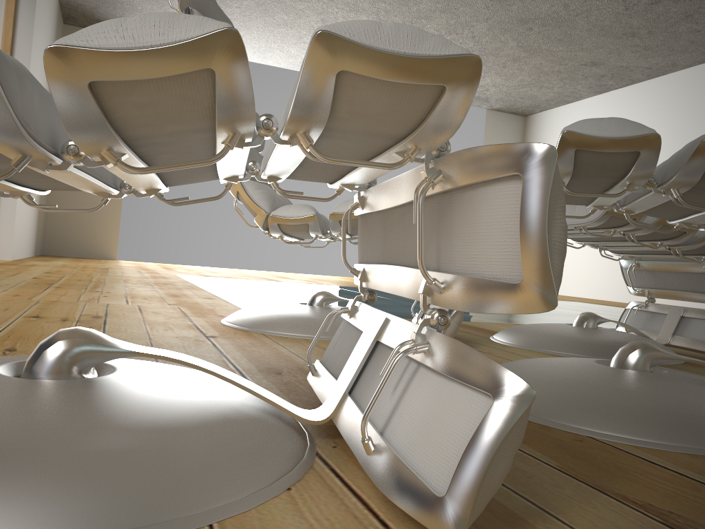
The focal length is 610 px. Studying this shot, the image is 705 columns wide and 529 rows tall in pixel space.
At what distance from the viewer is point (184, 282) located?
358 centimetres

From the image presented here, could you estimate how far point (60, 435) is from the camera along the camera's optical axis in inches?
18.7

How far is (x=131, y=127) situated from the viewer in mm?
453

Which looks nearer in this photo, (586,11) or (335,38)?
(335,38)

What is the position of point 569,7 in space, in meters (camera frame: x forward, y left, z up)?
(5.07, -1.80, 1.98)

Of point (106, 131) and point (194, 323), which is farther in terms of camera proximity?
point (194, 323)

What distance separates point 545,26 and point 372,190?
535 centimetres

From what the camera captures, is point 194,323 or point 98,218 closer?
point 194,323

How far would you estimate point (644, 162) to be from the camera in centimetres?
81

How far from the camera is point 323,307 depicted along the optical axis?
5.70 feet

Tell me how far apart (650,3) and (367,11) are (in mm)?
2321

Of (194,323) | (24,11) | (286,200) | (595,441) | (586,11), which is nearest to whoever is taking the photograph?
(595,441)

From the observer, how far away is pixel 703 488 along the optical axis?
629 mm

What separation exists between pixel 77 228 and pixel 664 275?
6.03m

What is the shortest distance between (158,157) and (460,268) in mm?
301

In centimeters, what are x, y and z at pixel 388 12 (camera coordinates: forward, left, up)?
(547, -32, 209)

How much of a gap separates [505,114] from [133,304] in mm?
7403

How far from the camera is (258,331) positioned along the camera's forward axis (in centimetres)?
157

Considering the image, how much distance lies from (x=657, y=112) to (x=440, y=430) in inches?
277

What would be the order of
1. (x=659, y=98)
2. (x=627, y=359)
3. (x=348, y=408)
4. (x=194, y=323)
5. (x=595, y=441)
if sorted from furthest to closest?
1. (x=659, y=98)
2. (x=194, y=323)
3. (x=627, y=359)
4. (x=595, y=441)
5. (x=348, y=408)

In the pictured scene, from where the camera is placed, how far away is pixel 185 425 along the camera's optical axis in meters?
0.54

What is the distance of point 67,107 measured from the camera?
1.32 feet

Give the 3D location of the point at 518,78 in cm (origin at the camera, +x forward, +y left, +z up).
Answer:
(698, -189, 192)
